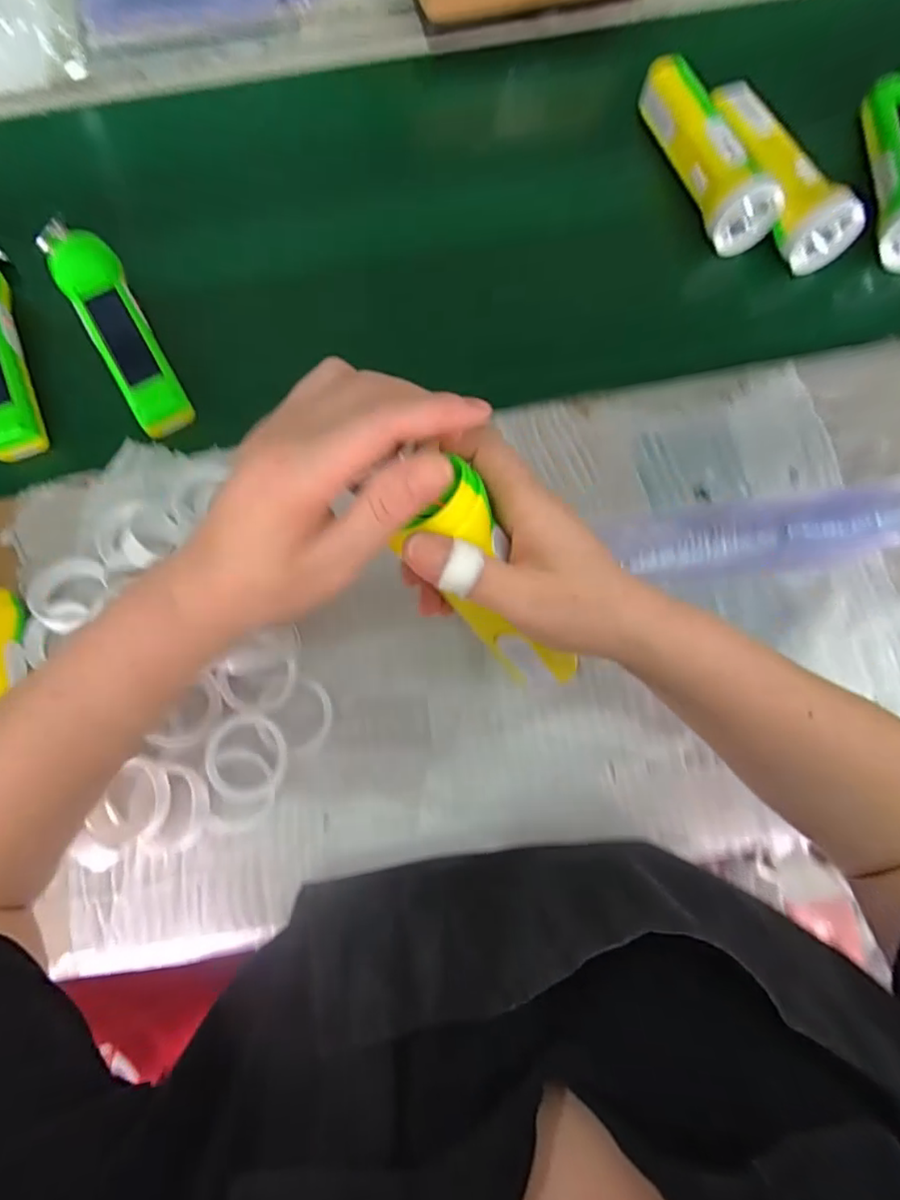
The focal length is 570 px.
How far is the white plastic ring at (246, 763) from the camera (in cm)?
37.0
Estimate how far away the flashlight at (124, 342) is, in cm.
45.7
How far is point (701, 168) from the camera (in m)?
0.440
